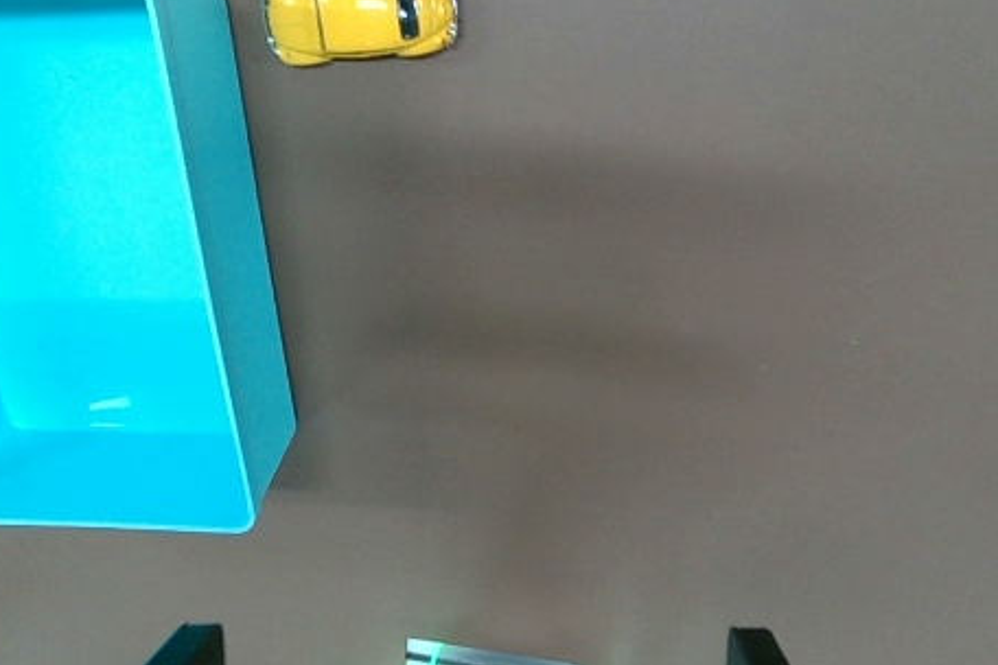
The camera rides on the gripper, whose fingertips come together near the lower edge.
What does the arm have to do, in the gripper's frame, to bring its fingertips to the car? 6.4 cm left, 20.6 cm up and 31.4 cm forward
